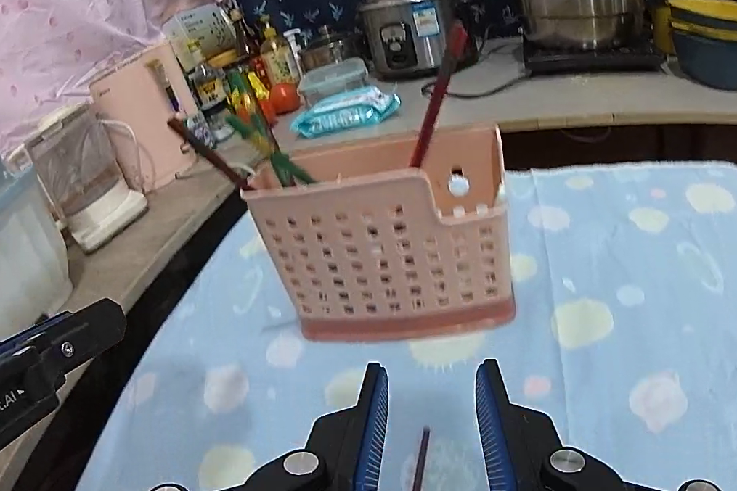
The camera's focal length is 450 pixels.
The spot occupied by the pink perforated utensil basket at (384,248) is where the dark red chopstick at (420,464) needs to end up; what move in the camera's left/right, up/down and forward/back directions gets it there? [centimetres] Count right and down and forward as positive.
=> -2.6, -14.1, +4.2
Is the pink perforated utensil basket at (384,248) narrow enough to fit between the fingers when they open to 27 centimetres? Write 1 for yes and 0 for no.
=> 1
